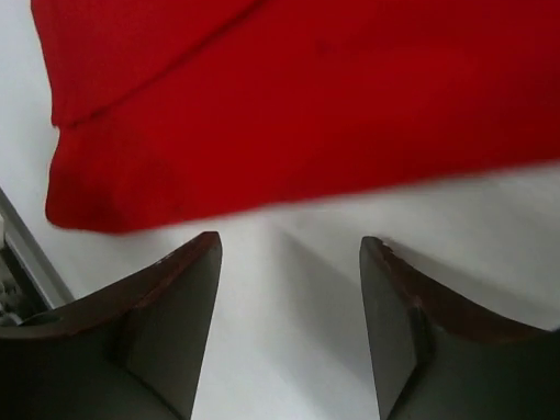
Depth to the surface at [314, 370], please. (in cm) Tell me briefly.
The camera sees the surface at [314, 370] at a depth of 18.2 cm.
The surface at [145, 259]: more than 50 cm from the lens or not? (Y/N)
N
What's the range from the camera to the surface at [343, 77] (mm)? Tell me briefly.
Along the camera's viewing axis, the surface at [343, 77] is 144 mm out.
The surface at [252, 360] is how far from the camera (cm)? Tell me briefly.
The surface at [252, 360] lies at roughly 21.0 cm from the camera.
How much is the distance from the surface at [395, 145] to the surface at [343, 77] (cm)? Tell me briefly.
As the crow flies, the surface at [395, 145] to the surface at [343, 77] is 3.0 cm.
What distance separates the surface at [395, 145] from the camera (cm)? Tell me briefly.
From the viewpoint of this photo, the surface at [395, 145] is 13.5 cm away.
